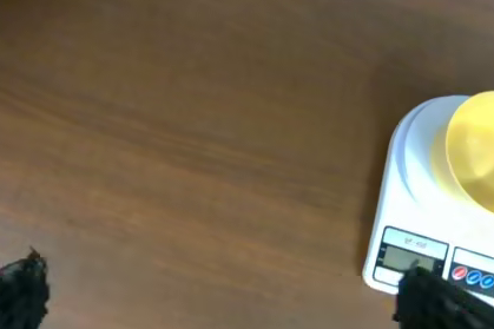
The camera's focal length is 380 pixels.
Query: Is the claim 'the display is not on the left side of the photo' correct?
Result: Yes
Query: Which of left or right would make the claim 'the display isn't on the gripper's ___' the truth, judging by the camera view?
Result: Left
